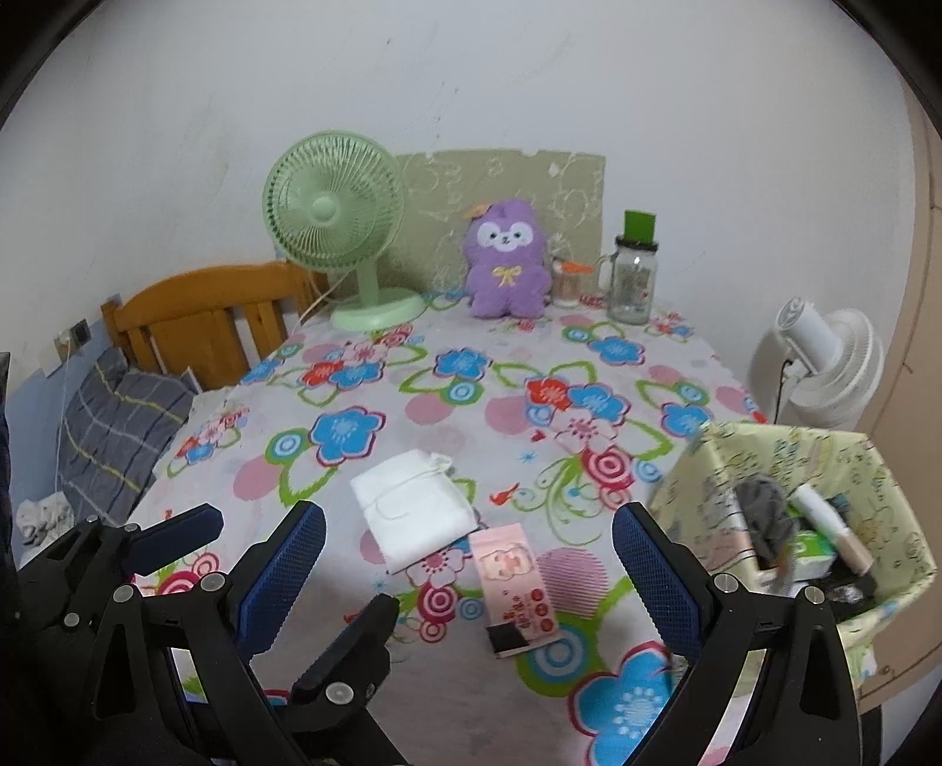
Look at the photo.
Q: In the camera view, which way is the green fan from the pink packet: left or right?
A: Left
Q: Depth from the camera, the purple plush toy as reference: is the pink packet closer or farther?
A: Closer
Q: The green fan doesn't move. Which way, right or left, does the purple plush toy need to travel in the image to reach it?
A: Left
Q: How must the folded white cloth located at column 413, row 509 translate in the camera frame (left/right, up/down, forward/back) to arrive where the green fan located at column 335, row 211 is?
A: Left 13.9 cm, up 33.0 cm and forward 16.7 cm
Q: Is the folded white cloth located at column 413, row 509 wider than 5 cm across?
A: Yes
